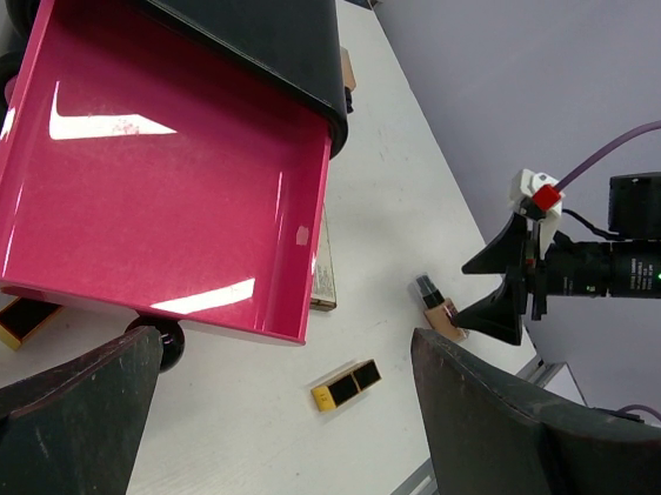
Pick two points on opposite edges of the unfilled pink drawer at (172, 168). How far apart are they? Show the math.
Real span ≈ 17.2 cm
Endpoints: (3, 131), (321, 202)
Apparent span = √((321 − 3)² + (202 − 131)²) = 326 px
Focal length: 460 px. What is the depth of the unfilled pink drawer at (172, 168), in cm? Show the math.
Distance from the camera = focal length × real span / apparent span = 460 × 17.2 / 326 = 24.3 cm
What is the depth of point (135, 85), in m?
0.256
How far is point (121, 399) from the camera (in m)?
0.120
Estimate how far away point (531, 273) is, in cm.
46.0
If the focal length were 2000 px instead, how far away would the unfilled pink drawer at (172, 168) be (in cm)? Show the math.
Distance from the camera = focal length × real span / apparent span = 2000 × 17.2 / 326 = 105.5 cm
